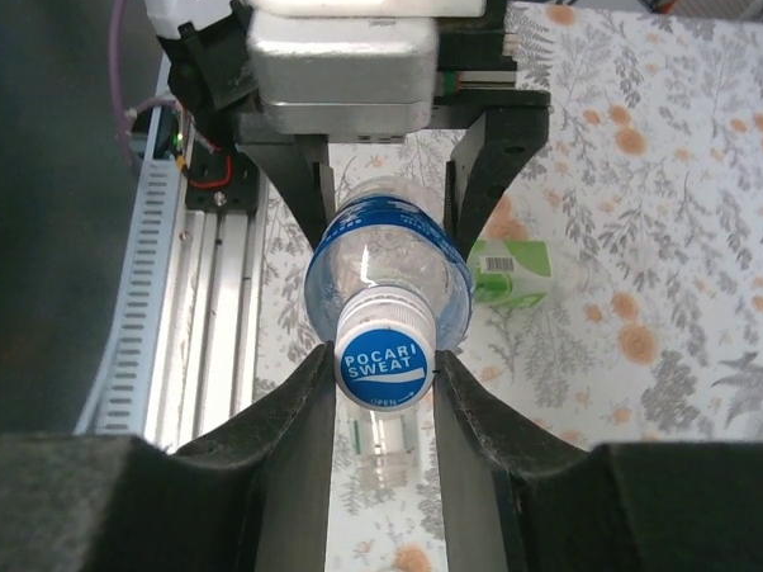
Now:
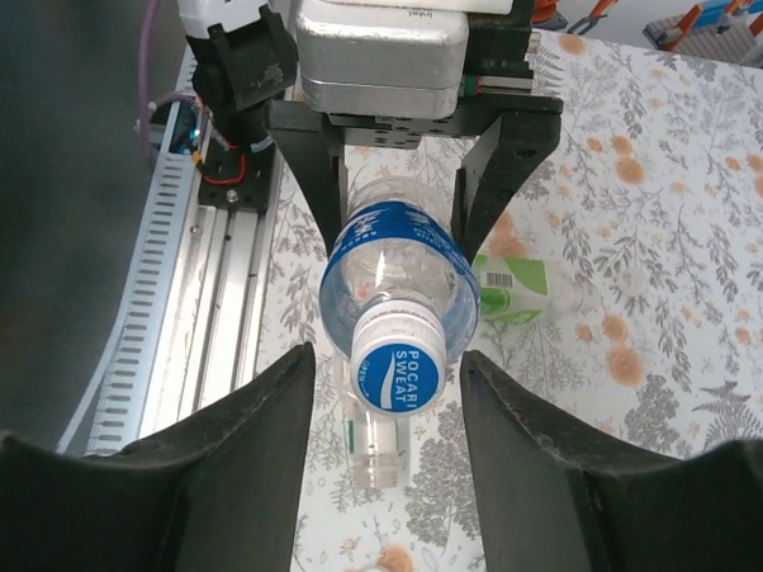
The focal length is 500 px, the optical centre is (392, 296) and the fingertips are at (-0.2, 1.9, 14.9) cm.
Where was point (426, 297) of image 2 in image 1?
[414, 285]
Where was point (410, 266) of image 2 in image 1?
[397, 257]
